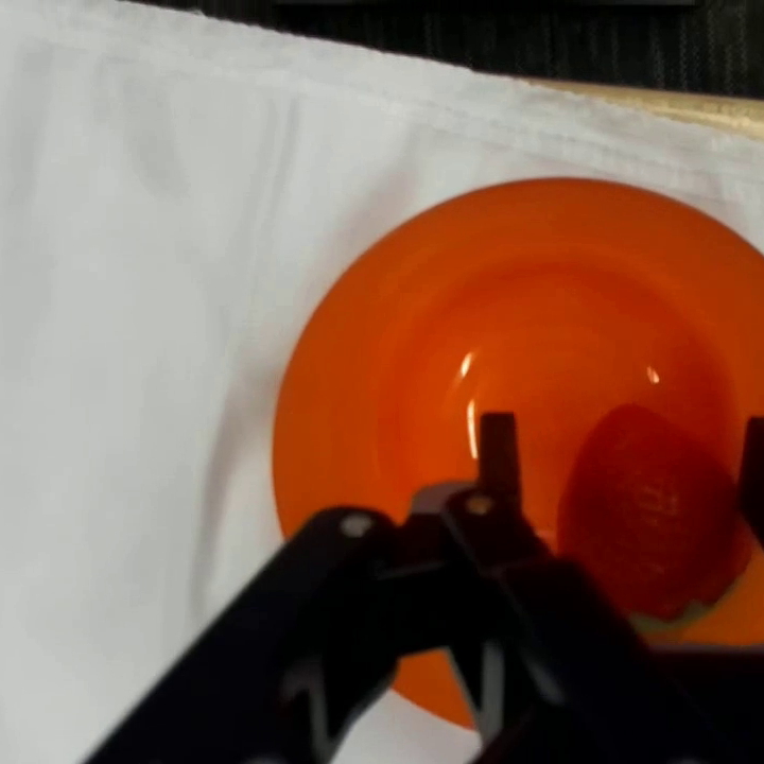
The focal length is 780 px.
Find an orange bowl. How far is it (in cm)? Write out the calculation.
Location: (560, 228)
Endpoints: (502, 184), (568, 478)
Span in the image = sqrt((568 - 502)^2 + (478 - 184)^2) = 301 px
True span ≈ 7.0 cm
Depth = focal length * true span / span in the image = 780 * 7.0 / 301 = 18.1 cm
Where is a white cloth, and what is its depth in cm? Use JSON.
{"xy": [63, 317], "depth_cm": 21.1}
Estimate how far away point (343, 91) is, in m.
0.198
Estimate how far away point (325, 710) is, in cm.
9.6
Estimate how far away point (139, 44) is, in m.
0.201
